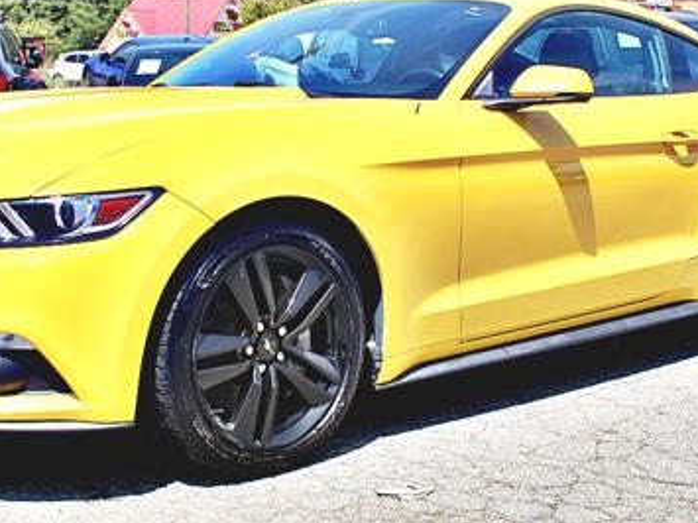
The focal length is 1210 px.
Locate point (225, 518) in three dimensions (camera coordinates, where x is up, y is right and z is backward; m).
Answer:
(-0.71, -0.34, -3.37)

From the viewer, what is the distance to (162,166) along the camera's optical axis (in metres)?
3.38

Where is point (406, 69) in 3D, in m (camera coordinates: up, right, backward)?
(0.68, 0.20, -4.32)

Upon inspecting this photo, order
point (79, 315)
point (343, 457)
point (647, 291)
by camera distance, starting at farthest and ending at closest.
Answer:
point (647, 291), point (343, 457), point (79, 315)

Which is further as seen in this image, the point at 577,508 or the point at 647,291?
the point at 647,291

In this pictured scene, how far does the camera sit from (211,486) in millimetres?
3600

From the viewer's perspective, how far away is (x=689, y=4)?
65.0 meters

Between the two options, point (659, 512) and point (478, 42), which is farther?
point (478, 42)

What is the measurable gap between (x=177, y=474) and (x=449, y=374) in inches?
38.5

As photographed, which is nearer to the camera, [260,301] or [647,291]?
[260,301]

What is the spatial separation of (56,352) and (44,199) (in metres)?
0.41

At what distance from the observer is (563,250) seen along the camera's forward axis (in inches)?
173

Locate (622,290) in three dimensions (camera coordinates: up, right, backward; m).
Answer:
(-0.11, 1.04, -4.68)

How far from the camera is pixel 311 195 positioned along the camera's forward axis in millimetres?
3634

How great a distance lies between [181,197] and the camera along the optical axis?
3.36 meters

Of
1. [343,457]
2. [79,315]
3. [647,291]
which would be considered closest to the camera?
[79,315]

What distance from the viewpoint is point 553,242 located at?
436 centimetres

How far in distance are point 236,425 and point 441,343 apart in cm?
84

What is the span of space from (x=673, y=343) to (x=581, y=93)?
1979mm

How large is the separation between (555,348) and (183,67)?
1.98 meters

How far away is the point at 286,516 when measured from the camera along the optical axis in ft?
11.2

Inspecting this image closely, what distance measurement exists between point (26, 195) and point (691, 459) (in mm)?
2287

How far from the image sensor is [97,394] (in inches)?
129
